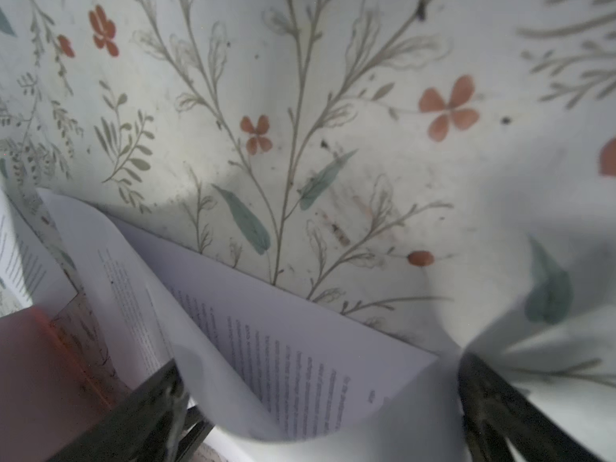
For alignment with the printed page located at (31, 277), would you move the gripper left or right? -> Easy: left.
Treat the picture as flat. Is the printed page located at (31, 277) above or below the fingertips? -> In the picture, the printed page located at (31, 277) is above the fingertips.
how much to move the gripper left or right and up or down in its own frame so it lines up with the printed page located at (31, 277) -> Go 31.3 centimetres left and 9.5 centimetres down.
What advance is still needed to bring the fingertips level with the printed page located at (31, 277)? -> That'd be 16.9 centimetres.
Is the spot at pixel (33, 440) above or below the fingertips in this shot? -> In the shot, the spot at pixel (33, 440) is below the fingertips.
